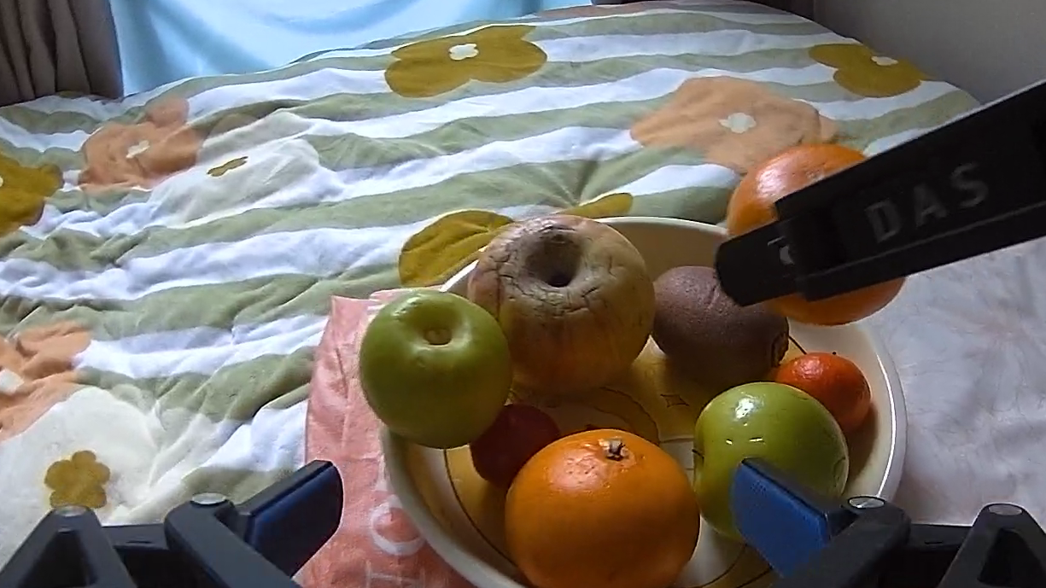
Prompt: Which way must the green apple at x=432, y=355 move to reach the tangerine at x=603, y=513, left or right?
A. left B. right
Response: B

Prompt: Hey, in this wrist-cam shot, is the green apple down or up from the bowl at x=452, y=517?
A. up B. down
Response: A

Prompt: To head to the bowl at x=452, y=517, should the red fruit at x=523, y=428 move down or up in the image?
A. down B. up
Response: A

